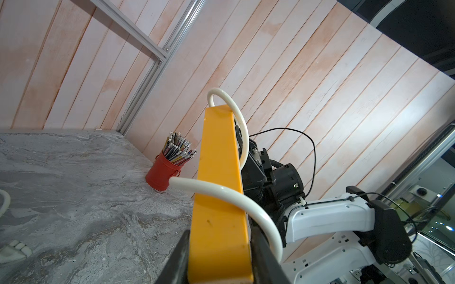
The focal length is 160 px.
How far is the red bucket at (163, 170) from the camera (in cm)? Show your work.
True size ≈ 11.1 cm
Edge pixels: (154, 188), (170, 161)
Size in the image = √((170 − 154)² + (188 − 161)²) = 31 px
Depth = focal length × true size / size in the image = 160 × 11.1 / 31 = 57.3 cm
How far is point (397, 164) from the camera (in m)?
0.583
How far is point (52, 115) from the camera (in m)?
0.475
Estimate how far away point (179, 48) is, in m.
0.686
